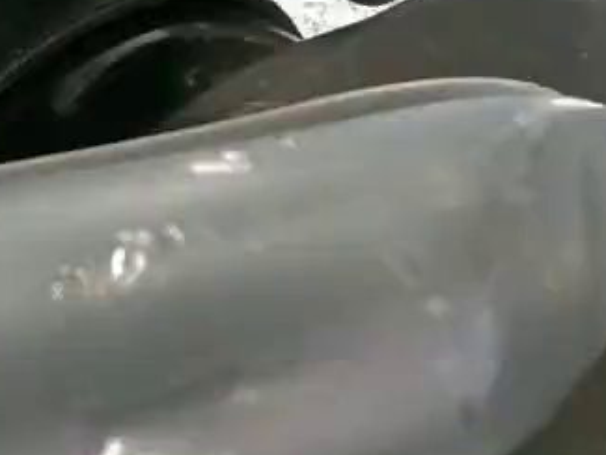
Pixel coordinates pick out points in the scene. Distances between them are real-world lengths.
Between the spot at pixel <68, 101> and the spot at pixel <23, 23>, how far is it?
0.011 metres
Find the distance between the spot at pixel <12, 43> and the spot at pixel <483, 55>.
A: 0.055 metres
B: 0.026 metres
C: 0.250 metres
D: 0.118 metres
A: 0.055 metres
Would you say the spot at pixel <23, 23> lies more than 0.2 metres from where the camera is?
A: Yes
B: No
B: No
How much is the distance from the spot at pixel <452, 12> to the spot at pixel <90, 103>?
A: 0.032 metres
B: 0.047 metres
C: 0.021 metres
B: 0.047 metres
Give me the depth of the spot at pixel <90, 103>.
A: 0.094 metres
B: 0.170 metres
A: 0.094 metres
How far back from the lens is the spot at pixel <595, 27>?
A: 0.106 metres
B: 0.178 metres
A: 0.106 metres
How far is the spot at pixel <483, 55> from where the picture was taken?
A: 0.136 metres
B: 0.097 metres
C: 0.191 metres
B: 0.097 metres
